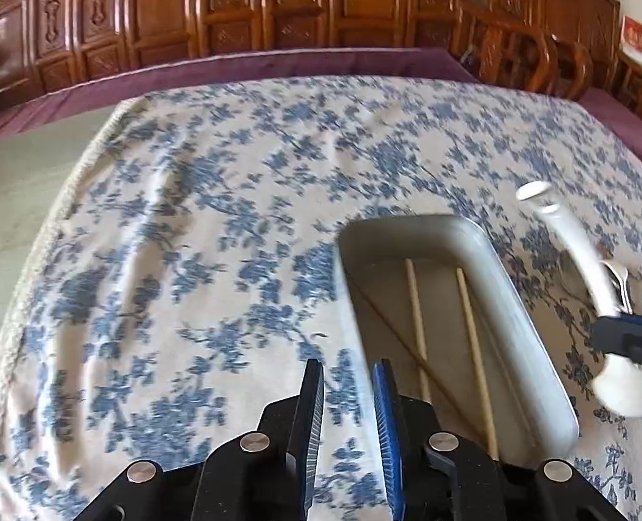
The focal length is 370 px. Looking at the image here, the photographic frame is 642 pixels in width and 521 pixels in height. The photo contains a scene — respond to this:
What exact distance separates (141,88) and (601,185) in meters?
1.138

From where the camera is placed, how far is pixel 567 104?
66.4 cm

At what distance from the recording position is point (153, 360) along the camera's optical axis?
260 millimetres

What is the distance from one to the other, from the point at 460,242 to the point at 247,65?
3.111 ft

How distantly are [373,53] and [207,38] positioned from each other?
56.0 cm

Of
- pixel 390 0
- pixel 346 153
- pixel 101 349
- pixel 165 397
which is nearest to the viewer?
pixel 165 397

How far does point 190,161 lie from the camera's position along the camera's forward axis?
0.437 meters

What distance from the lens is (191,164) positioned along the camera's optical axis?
43.3 centimetres

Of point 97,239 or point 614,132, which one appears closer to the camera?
point 97,239

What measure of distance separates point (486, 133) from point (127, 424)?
0.576 meters

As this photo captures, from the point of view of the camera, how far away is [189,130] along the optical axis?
49.0 cm

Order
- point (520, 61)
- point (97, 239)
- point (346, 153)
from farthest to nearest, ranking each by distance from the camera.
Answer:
point (520, 61) > point (346, 153) > point (97, 239)

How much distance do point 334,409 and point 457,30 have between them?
4.411 ft

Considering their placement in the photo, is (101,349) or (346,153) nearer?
(101,349)

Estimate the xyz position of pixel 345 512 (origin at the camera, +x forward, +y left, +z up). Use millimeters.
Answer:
(190, -12, -153)

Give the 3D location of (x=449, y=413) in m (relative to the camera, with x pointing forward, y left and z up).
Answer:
(0.233, -0.088, -0.106)

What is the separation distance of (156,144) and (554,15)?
1.522 meters

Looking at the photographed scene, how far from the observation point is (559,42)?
72.2 cm

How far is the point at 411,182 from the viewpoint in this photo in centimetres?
40.2

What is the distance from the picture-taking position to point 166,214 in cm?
36.4

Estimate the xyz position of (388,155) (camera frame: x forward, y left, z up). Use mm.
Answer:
(446, -82, 131)

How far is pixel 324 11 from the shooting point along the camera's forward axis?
1052 mm

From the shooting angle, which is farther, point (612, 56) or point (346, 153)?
point (612, 56)
